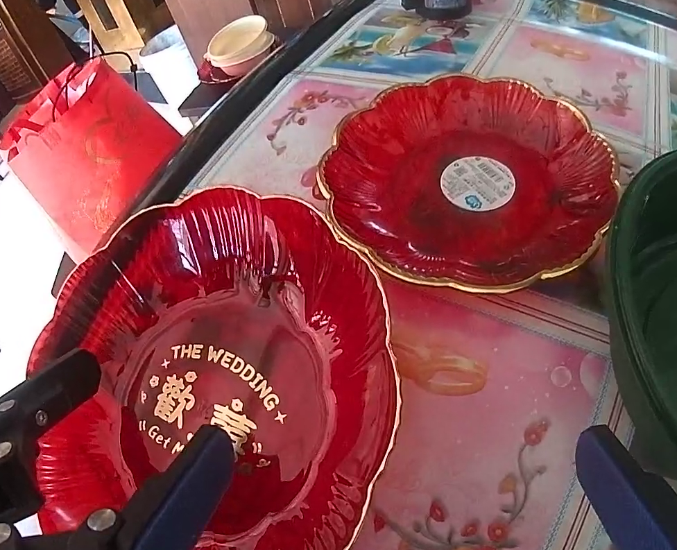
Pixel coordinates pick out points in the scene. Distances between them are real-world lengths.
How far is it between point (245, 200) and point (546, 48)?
11.10 inches

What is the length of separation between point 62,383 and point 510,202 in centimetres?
22.4

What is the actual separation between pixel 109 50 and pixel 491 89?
2.214m

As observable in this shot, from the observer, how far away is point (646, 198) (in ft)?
0.441

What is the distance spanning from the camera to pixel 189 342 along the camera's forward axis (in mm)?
220

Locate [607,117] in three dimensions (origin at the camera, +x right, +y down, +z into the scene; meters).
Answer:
(0.182, -0.115, 0.240)

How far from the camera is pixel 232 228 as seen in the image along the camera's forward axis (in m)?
0.213

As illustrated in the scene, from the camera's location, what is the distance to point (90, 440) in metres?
0.200

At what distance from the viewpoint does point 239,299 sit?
0.734ft

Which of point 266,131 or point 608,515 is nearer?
point 608,515

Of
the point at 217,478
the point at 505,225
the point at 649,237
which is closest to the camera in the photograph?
the point at 217,478

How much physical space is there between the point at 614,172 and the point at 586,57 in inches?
6.83

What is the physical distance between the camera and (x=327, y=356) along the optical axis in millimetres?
192

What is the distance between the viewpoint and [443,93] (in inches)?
9.74

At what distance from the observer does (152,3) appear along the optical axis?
1.527 meters

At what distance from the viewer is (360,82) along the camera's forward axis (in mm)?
310

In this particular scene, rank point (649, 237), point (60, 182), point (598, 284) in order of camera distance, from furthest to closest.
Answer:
point (60, 182) > point (598, 284) > point (649, 237)

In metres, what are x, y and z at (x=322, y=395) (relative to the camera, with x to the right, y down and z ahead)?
(-0.008, 0.054, 0.187)

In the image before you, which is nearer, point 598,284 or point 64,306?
point 598,284

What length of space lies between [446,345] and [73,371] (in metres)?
0.155

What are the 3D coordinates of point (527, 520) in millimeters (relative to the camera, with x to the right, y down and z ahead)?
(74, 99, 139)

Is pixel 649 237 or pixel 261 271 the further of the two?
pixel 261 271

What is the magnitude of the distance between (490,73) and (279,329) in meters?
0.242
